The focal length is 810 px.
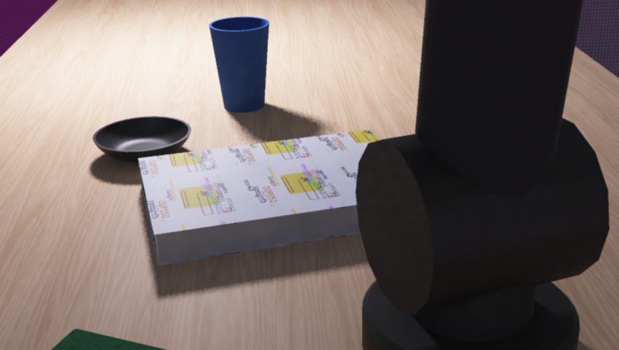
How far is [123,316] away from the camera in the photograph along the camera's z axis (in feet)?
1.97

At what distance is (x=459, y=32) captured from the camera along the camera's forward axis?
1.385 feet

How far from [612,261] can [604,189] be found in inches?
7.92

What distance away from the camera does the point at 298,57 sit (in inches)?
47.82

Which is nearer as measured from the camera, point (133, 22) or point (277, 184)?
point (277, 184)

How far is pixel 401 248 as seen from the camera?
485 millimetres

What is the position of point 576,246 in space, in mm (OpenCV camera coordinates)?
(159, 42, 481)

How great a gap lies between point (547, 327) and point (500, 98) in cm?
17.1

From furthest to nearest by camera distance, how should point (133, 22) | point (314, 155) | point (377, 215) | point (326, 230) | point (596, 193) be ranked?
point (133, 22), point (314, 155), point (326, 230), point (377, 215), point (596, 193)

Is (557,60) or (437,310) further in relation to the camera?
(437,310)

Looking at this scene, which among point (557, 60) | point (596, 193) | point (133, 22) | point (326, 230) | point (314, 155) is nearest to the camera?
point (557, 60)

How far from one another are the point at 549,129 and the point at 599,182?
56 millimetres

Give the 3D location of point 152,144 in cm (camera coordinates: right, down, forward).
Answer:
(-17.6, -3.5, 90.1)

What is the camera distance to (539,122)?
0.44 m

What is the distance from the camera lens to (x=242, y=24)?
1011mm

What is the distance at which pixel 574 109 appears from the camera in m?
0.98

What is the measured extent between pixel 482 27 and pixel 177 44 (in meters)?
0.95

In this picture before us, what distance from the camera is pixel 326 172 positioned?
2.488 feet

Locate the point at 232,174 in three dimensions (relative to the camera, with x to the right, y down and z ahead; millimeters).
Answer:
(-73, 0, 759)

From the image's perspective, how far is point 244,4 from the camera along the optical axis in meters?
1.55

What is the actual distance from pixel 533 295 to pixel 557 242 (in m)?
0.06

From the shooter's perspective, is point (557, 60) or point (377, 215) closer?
point (557, 60)

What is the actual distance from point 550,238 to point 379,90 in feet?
2.02
